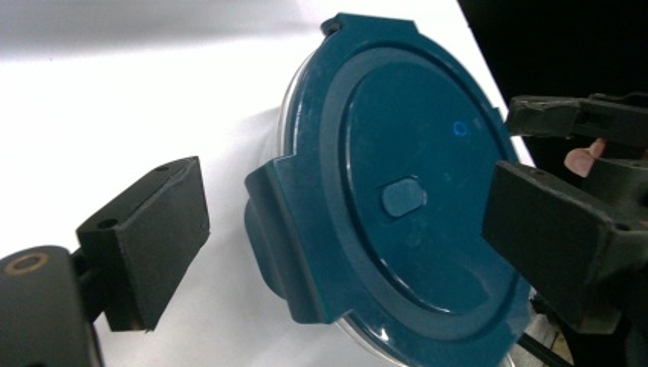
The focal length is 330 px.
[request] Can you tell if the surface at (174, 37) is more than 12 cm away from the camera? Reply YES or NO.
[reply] YES
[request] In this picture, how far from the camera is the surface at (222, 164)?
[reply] Around 16.2 cm
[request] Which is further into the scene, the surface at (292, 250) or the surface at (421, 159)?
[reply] The surface at (421, 159)
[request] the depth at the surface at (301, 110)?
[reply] Around 10.7 cm
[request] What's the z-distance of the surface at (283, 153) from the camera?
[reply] Around 10.3 cm
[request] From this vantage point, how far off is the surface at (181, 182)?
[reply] Around 8.5 cm
